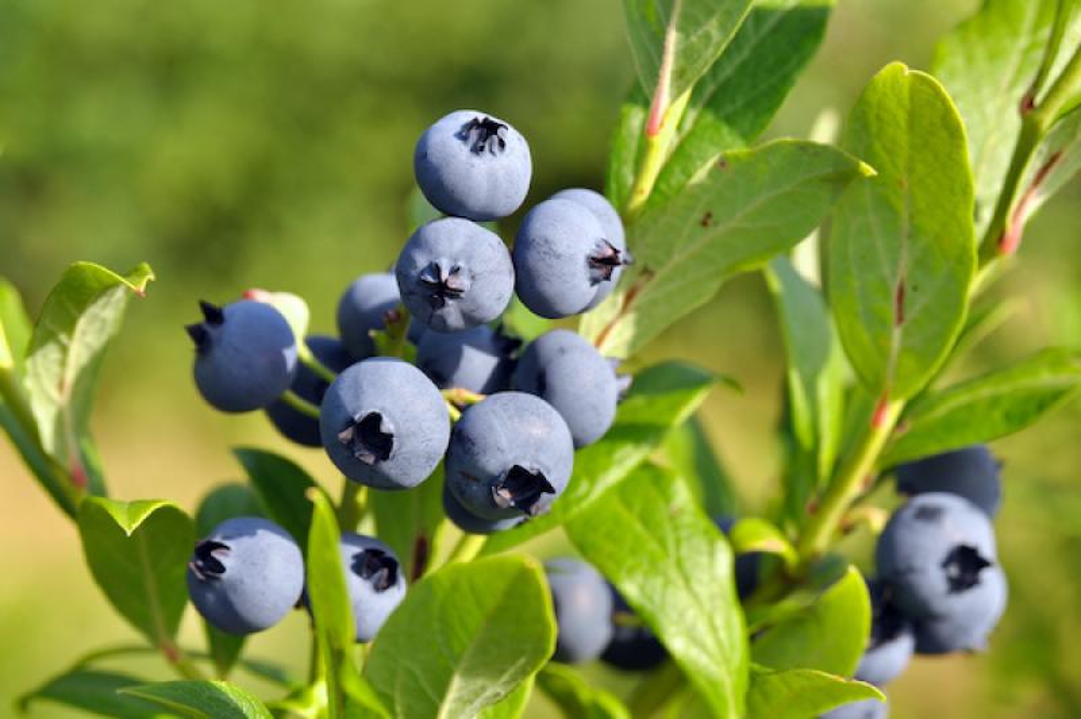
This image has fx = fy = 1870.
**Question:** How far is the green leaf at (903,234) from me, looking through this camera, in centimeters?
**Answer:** 22.9 cm, roughly.

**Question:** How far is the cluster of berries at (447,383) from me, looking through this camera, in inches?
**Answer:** Looks like 8.5 in.

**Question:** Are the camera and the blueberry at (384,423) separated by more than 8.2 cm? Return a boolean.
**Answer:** True

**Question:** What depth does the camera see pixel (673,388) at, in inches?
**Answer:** Maybe 9.6 in.

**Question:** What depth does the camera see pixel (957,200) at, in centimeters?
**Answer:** Close to 22.2 cm.

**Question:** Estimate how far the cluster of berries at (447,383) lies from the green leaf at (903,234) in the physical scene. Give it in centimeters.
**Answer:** Around 5.9 cm, point to point.

